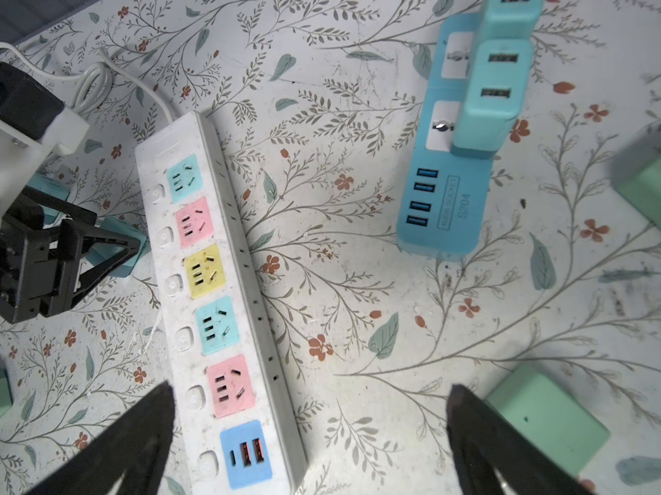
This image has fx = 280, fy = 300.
Query: So how far is pixel column 315, row 286 from the blue power strip at column 443, row 171 in centimeters?
Result: 12.2 centimeters
Query: So how far is pixel column 13, row 269 from pixel column 520, row 194 in centimeters?
Result: 34.6 centimeters
Query: So how far is pixel column 321, row 396 from pixel column 130, row 259 in centimeters?
Result: 22.5 centimeters
Query: So how far is pixel column 179, row 407 from pixel column 551, row 252 in centimeters?
Result: 28.1 centimeters
Query: Would you say pixel column 520, row 194 sits under 10 centimeters away from the camera? Write 1 for yes and 0 for no.
Result: 0
